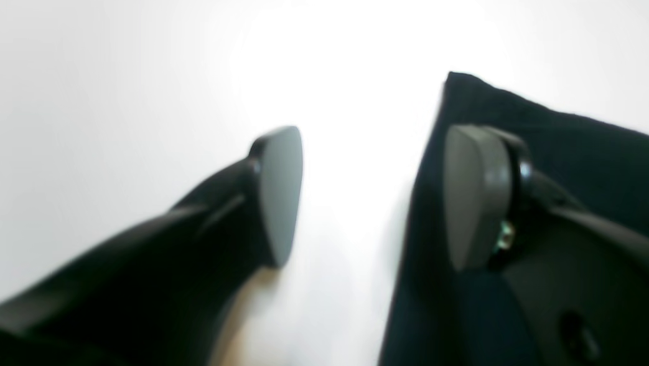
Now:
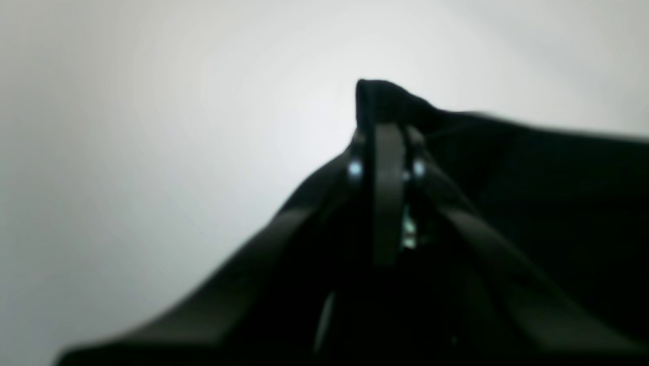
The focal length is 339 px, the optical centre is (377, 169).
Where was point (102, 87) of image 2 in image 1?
[227, 16]
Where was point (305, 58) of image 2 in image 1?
[447, 31]
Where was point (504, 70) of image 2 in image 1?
[640, 84]
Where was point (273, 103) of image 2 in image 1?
[409, 70]
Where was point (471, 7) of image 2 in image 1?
[615, 16]
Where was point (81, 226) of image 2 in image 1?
[187, 159]
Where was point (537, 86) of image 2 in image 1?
out of view
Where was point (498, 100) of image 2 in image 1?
[632, 113]
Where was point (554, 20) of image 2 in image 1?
out of view
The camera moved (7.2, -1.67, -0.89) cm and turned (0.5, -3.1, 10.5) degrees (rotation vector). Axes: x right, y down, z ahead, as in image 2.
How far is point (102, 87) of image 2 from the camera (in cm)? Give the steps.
In image 1: (227, 16)
Lens distortion: small
Without the rotation = (227, 16) rotated by (-0.5, 3.1, -10.5) degrees = (225, 51)
Shift in x = 225 - 102 = 123 px
Pixels from centre = 225 - 377 = -152 px
Depth = (focal length * move right - pixels from centre * move ahead) / shift = (339 * 7.2 - (-152) * (-0.89)) / 123 = (2440.8 - 135.28) / 123 = 2305.52 / 123 = 18.7 cm
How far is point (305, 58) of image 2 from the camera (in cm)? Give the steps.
In image 1: (447, 31)
Lens distortion: small
Without the rotation = (447, 31) rotated by (-0.5, 3.1, -10.5) degrees = (440, 21)
Shift in x = 440 - 305 = 135 px
Pixels from centre = 440 - 377 = 63 px
Depth = (focal length * move right - pixels from centre * move ahead) / shift = (339 * 7.2 - 63 * (-0.89)) / 135 = (2440.8 - (-56.07)) / 135 = 2496.87 / 135 = 18.5 cm
